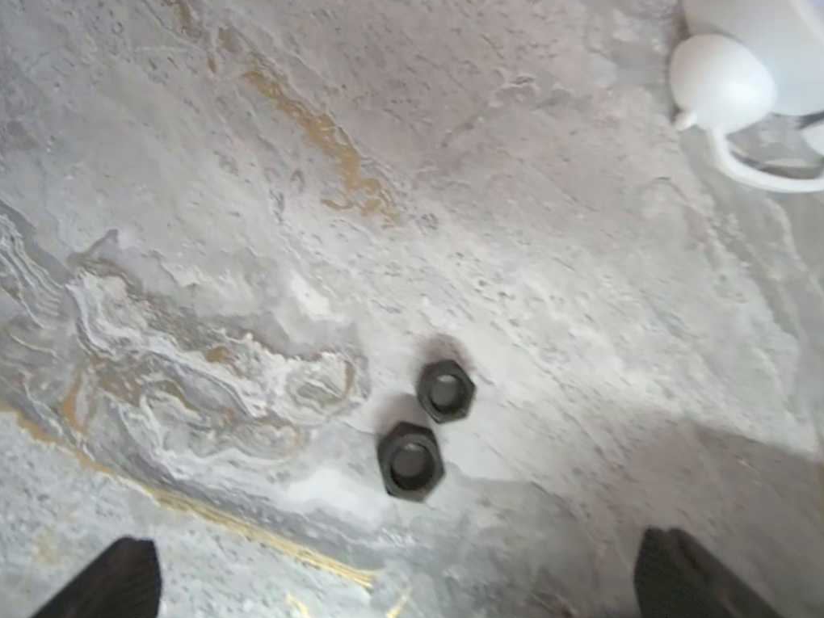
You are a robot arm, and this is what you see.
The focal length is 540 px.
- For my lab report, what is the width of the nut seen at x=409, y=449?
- 20 millimetres
